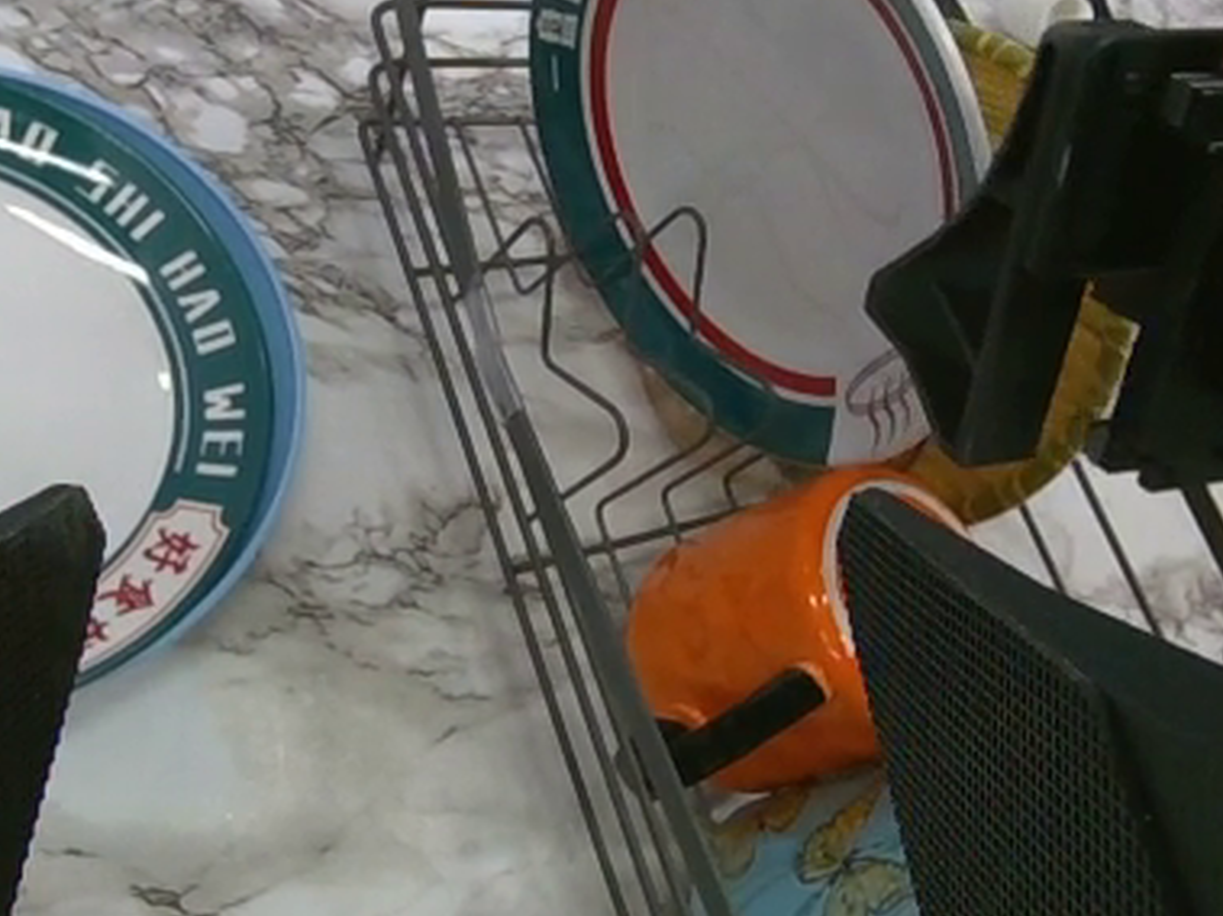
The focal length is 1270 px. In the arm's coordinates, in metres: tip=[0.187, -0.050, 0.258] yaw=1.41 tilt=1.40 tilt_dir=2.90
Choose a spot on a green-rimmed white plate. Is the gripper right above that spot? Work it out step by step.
Green-rimmed white plate: at (753, 91)
Where the gripper would land: (113, 823)
Offset right in the image ≈ 0.138 m
Offset up in the image ≈ 0.203 m
Image right, in the arm's axes = (cos(yaw), sin(yaw)) = (cos(1.41), sin(1.41)) = (0.160, 0.987)
Image up, in the arm's axes = (-sin(yaw), cos(yaw)) = (-0.987, 0.160)
Move = offset right × image right + offset up × image up = 0.138 × (0.160, 0.987) + 0.203 × (-0.987, 0.160) = (-0.178, 0.169) m
New position = tip + move = (0.187, -0.050) + (-0.178, 0.169) = (0.009, 0.119) m
Distance to move = √((-0.178)² + 0.169²) = 0.245 m
Lined up (within 0.02 m)? 0.245 ≥ 0.02, so no
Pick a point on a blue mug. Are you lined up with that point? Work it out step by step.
Blue mug: at (811, 856)
Where the gripper would land: (113, 823)
Offset right in the image ≈ 0.177 m
Offset up in the image ≈ -0.008 m
Image right, in the arm's axes = (cos(yaw), sin(yaw)) = (cos(1.41), sin(1.41)) = (0.160, 0.987)
Image up, in the arm's axes = (-sin(yaw), cos(yaw)) = (-0.987, 0.160)
Move = offset right × image right + offset up × image up = 0.177 × (0.160, 0.987) + (-0.008) × (-0.987, 0.160) = (0.036, 0.173) m
New position = tip + move = (0.187, -0.050) + (0.036, 0.173) = (0.223, 0.123) m
Distance to move = √(0.036² + 0.173²) = 0.177 m
Lined up (within 0.02 m)? 0.177 ≥ 0.02, so no
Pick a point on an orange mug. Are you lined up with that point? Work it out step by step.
Orange mug: at (740, 624)
Where the gripper would land: (113, 823)
Offset right in the image ≈ 0.157 m
Offset up in the image ≈ 0.055 m
Image right, in the arm's axes = (cos(yaw), sin(yaw)) = (cos(1.41), sin(1.41)) = (0.160, 0.987)
Image up, in the arm's axes = (-sin(yaw), cos(yaw)) = (-0.987, 0.160)
Move = offset right × image right + offset up × image up = 0.157 × (0.160, 0.987) + 0.055 × (-0.987, 0.160) = (-0.029, 0.164) m
New position = tip + move = (0.187, -0.050) + (-0.029, 0.164) = (0.158, 0.114) m
Distance to move = √((-0.029)² + 0.164²) = 0.167 m
Lined up (within 0.02 m)? 0.167 ≥ 0.02, so no
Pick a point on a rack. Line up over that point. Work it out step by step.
Rack: at (582, 472)
Where the gripper would land: (113, 823)
Offset right in the image ≈ 0.150 m
Offset up in the image ≈ 0.134 m
Image right, in the arm's axes = (cos(yaw), sin(yaw)) = (cos(1.41), sin(1.41)) = (0.160, 0.987)
Image up, in the arm's axes = (-sin(yaw), cos(yaw)) = (-0.987, 0.160)
Move = offset right × image right + offset up × image up = 0.150 × (0.160, 0.987) + 0.134 × (-0.987, 0.160) = (-0.108, 0.169) m
New position = tip + move = (0.187, -0.050) + (-0.108, 0.169) = (0.079, 0.119) m
Distance to move = √((-0.108)² + 0.169²) = 0.201 m
Lined up already (within 0.02 m)? 0.201 ≥ 0.02, so no
